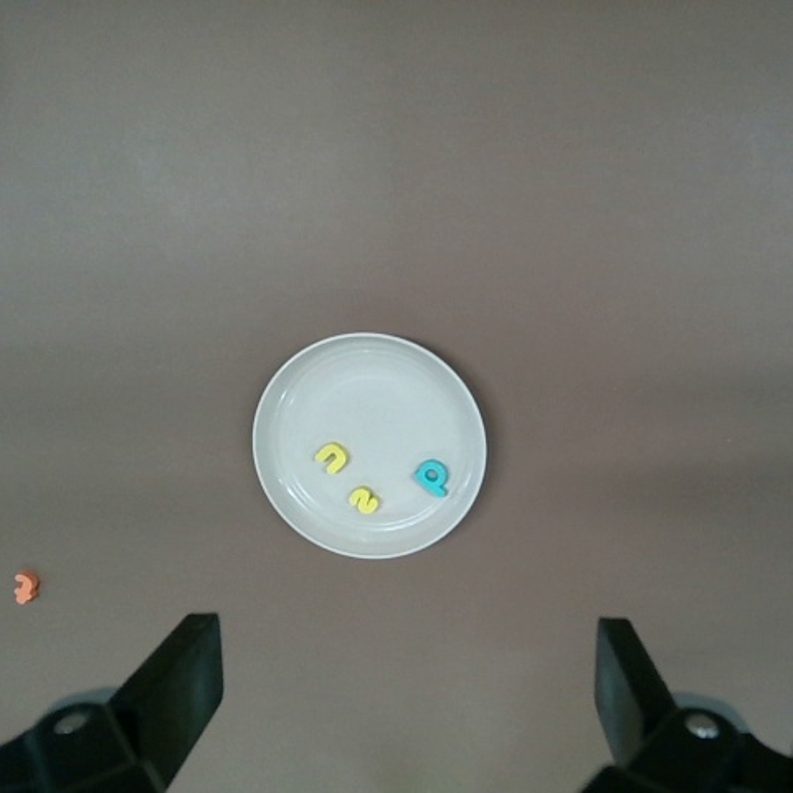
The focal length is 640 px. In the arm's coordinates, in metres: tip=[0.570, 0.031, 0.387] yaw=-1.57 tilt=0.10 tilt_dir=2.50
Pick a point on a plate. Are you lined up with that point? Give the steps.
Plate: pixel (370, 433)
Going straight down, the gripper lands at: (466, 384)
Gap right in the picture ≈ -0.084 m
Gap up in the picture ≈ -0.046 m
Picture right, in the arm's axes = (cos(yaw), sin(yaw)) = (cos(-1.57), sin(-1.57)) = (0.001, -1.000)
Picture up, in the arm's axes = (-sin(yaw), cos(yaw)) = (1.000, 0.001)
Move = gap right * picture right + gap up * picture up = -0.084 * (0.001, -1.000) + (-0.046) * (1.000, 0.001) = (-0.046, 0.084) m
Target = tip + move = (0.570, 0.031) + (-0.046, 0.084) = (0.524, 0.115) m
Length of the move = sqrt((-0.046)^2 + 0.084^2) = 0.096 m
Lined up (within 0.02 m)? 0.096 >= 0.02, so no
